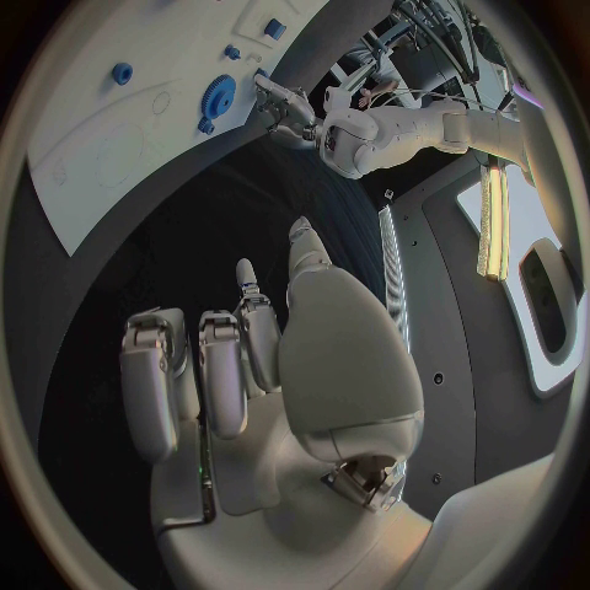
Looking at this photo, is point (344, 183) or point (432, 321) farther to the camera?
point (344, 183)

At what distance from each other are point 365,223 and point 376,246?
0.29 meters

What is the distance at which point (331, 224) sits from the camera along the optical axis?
1.25 meters

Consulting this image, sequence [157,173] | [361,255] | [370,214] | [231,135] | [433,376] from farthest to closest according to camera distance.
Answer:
[370,214], [361,255], [433,376], [231,135], [157,173]

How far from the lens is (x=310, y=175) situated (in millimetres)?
1251

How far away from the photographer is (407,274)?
158.4 centimetres

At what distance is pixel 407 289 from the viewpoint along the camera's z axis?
4.934 ft

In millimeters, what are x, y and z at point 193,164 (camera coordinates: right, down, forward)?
(-196, -213, 267)

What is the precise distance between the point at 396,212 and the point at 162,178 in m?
2.91

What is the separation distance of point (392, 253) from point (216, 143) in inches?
87.55

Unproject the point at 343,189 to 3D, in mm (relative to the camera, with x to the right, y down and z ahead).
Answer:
(614, -955, 1696)

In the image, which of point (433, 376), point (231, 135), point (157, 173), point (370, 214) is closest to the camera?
point (157, 173)

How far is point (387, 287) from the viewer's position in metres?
1.75

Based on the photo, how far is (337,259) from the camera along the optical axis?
117.4 cm

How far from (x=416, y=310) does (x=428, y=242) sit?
2.389 ft

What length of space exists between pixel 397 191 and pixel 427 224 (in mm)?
1001

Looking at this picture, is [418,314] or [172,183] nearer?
[172,183]

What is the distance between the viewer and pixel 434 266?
1.32m

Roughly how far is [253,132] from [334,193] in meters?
1.28

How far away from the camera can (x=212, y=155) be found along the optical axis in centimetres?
30.8

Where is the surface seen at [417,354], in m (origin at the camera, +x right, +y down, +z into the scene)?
(1.086, 0.410, 1.134)

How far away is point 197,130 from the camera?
19.3 cm

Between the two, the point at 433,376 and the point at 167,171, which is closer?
the point at 167,171
